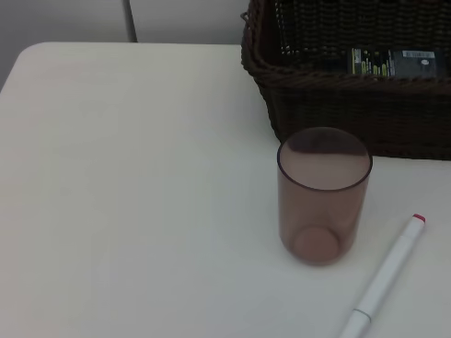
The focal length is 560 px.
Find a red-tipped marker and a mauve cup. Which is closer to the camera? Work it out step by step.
Red-tipped marker: at (383, 285), depth: about 43.4 cm
Mauve cup: at (324, 196), depth: about 38.4 cm
Compare the depths: 38.4 < 43.4
Closer: mauve cup
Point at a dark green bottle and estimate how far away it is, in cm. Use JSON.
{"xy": [397, 62], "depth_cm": 56.2}
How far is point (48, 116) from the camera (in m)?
0.562
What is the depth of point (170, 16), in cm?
65.6
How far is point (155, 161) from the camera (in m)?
0.528
